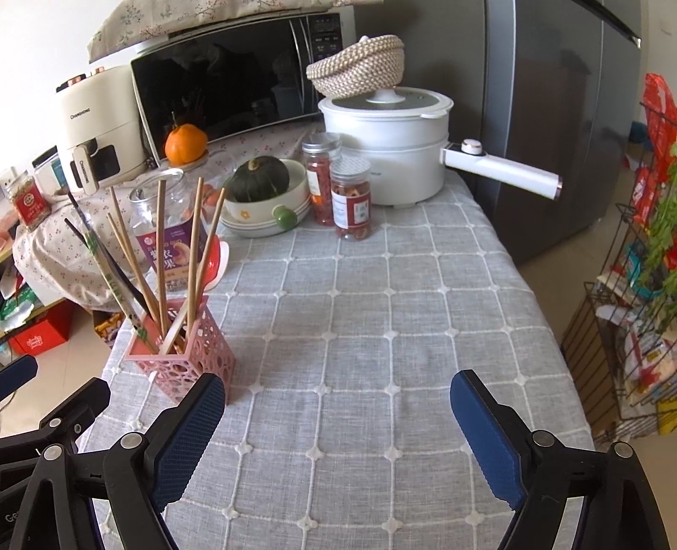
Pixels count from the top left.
Input: Compare the spot at x=304, y=14 with the spot at x=443, y=88: which one is closer to the camera? Return JSON.
Output: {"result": "spot at x=304, y=14"}
Input: Looking at this photo, what's the depth of the basket at pixel x=191, y=364 in m? Return JSON.
Output: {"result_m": 0.251}
Input: How far is the spot at x=355, y=87 from me, looking through this camera in m? Return JSON.
Output: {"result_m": 0.438}
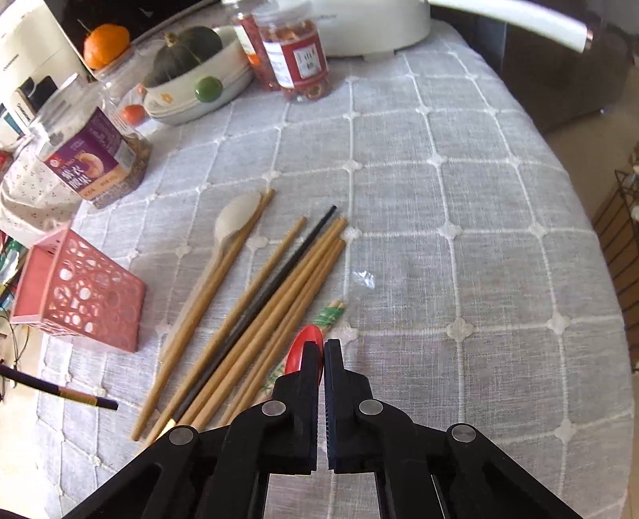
Input: Compare the basket at pixel x=76, y=291 with the beige spoon at pixel x=236, y=217: which one is closer to the camera? Return JSON.
Output: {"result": "basket"}
Input: Looking at this photo, what's the depth of the spot at x=512, y=380 in m? Return JSON.
Output: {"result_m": 0.143}
Input: How far is the spot at x=89, y=423 from me, looking through this camera in m? Return JSON.
Output: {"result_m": 0.190}
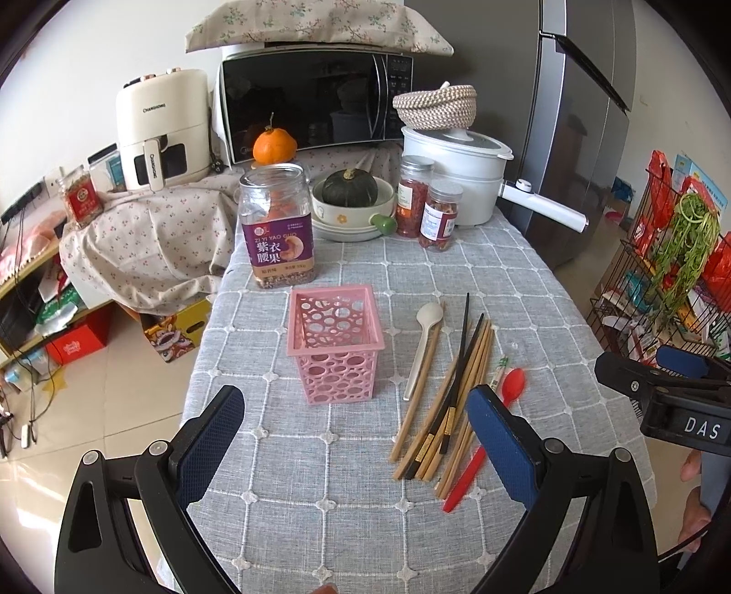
Input: Compare the white pot at pixel x=457, y=168 with the nut jar at pixel x=276, y=228: which one is closer to the camera? Return JSON.
Output: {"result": "nut jar"}
Input: Looking at this photo, what's the depth of the microwave at pixel x=315, y=100 in m? Return JSON.
Output: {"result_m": 0.492}
Input: How far is the grey checked tablecloth at pixel x=319, y=502 from me, looking through this camera in m? Return JSON.
Output: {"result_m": 0.210}
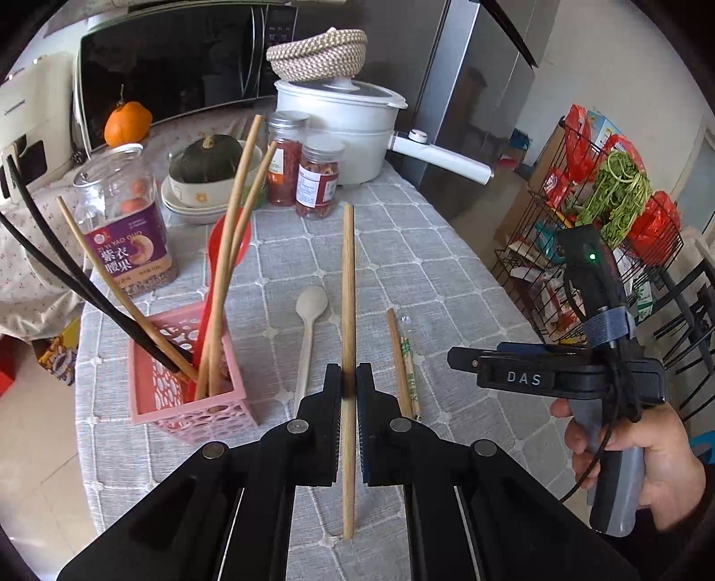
Input: Compare the grey quilted tabletop at pixel x=447, y=277 with the spot at x=149, y=357: which one is closer to the camera? Return JSON.
Output: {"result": "spot at x=149, y=357"}
Input: Looking at this photo, what's the depth of the spot at x=135, y=266 in m? Return JSON.
Output: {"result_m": 0.238}
Input: How far is the spot at x=203, y=286 from me, looking through this camera in m? Return JSON.
Output: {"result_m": 0.297}
